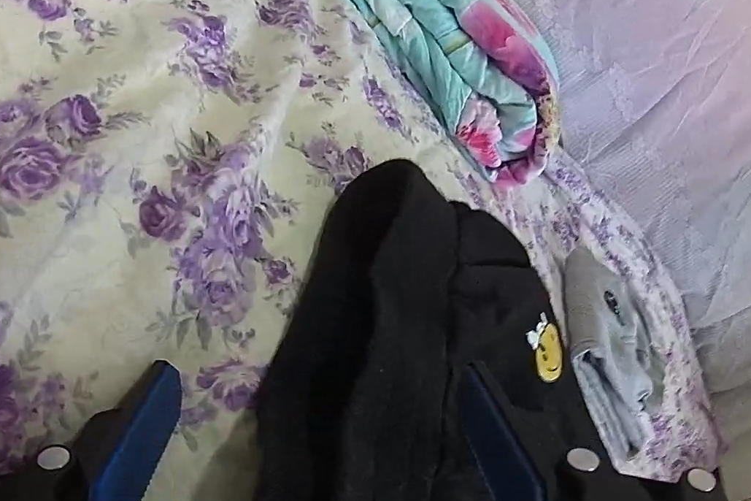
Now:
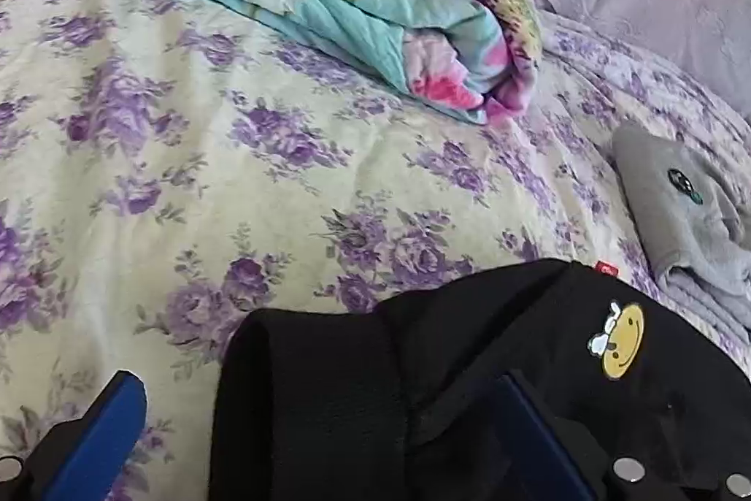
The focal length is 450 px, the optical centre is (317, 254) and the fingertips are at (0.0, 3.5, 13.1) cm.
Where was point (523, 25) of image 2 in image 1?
[552, 126]
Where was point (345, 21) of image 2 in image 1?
[437, 64]
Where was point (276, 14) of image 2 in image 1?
[390, 33]
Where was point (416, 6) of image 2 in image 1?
[488, 79]
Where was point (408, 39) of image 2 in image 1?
[472, 97]
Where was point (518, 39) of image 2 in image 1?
[545, 133]
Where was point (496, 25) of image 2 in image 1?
[535, 117]
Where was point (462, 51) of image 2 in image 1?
[503, 124]
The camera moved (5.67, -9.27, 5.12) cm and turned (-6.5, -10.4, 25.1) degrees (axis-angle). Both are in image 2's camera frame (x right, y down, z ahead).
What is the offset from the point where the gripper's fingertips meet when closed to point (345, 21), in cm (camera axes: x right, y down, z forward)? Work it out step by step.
In image 1: (437, 64)
Lens distortion: too large to triangulate
Estimated depth ≈ 26.6 cm
Right of the camera ≈ 1.9 cm
Down from the camera ≈ -15.2 cm
From the fingertips = (right, down, depth) − fingertips = (1.9, -15.2, 26.6) − (0.0, 3.5, 13.1) = (1.9, -18.7, 13.5) cm
Between the fingers? no
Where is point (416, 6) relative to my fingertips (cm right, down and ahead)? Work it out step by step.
In image 1: (488, 79)
Lens distortion: too large to triangulate
Estimated depth ≈ 25.5 cm
Right of the camera ≈ 6.4 cm
Down from the camera ≈ -16.0 cm
From the fingertips = (right, down, depth) − fingertips = (6.4, -16.0, 25.5) − (0.0, 3.5, 13.1) = (6.4, -19.5, 12.4) cm
Between the fingers? no
